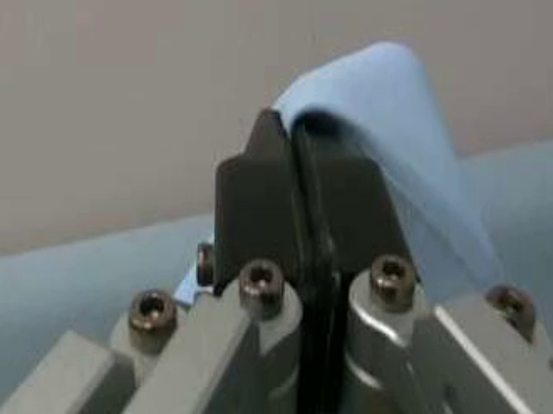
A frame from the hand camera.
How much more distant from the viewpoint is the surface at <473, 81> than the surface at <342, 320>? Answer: 57.8 centimetres
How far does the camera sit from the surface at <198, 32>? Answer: 64.0 centimetres
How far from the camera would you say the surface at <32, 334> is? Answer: 61.8 centimetres
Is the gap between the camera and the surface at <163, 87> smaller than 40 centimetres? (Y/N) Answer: N
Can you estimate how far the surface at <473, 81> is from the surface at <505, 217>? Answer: 14.9 centimetres
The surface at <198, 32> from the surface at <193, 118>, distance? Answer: 8.0 centimetres
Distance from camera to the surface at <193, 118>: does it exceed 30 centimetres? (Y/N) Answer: Y
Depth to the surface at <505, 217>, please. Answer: 60.3 centimetres
